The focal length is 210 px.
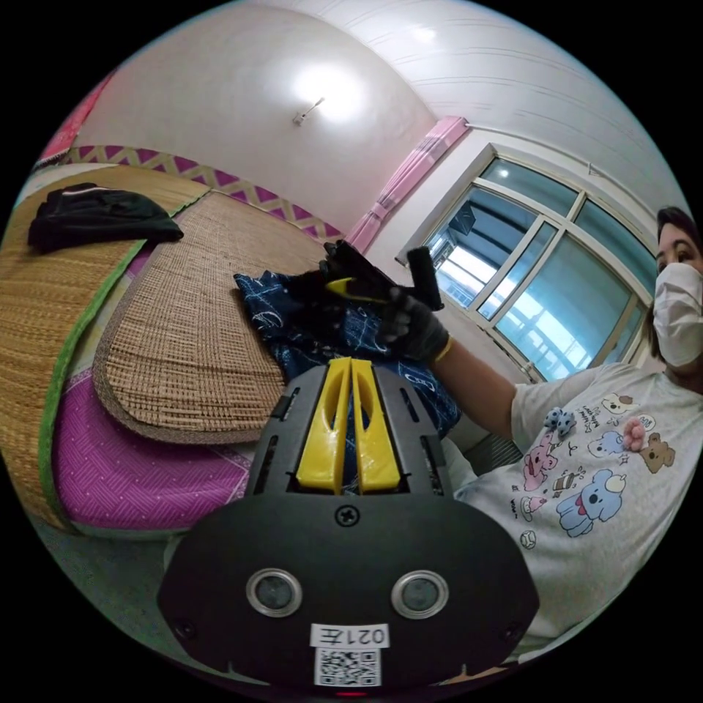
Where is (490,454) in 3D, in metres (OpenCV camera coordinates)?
(0.965, 0.677, 1.171)

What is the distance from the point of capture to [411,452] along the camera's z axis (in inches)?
2.71

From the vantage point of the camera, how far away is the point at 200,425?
15.8 cm

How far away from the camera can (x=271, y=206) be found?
1.66 meters

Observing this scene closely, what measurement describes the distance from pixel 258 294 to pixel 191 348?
202 millimetres

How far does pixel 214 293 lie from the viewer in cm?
32.4

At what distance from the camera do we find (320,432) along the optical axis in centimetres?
7.8

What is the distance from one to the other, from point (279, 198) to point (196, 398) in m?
2.28

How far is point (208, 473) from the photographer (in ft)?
0.46

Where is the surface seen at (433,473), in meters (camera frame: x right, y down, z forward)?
(0.028, 0.041, 0.063)

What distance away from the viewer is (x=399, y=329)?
0.30 meters

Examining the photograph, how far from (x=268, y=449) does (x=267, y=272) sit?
502 mm

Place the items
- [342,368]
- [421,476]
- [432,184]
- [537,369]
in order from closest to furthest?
[421,476] → [342,368] → [537,369] → [432,184]

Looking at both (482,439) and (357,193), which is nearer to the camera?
(482,439)

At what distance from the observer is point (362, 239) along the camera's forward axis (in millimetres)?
2063

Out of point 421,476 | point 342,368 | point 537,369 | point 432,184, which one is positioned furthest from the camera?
point 432,184

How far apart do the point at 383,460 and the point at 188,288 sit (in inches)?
15.75

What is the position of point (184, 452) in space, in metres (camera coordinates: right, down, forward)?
(-0.152, 0.086, 0.138)

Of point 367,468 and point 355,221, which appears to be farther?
point 355,221

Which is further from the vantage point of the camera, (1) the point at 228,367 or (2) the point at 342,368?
(1) the point at 228,367

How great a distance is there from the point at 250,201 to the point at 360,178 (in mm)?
1167

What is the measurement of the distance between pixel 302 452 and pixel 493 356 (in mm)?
1591

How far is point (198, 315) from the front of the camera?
258 mm
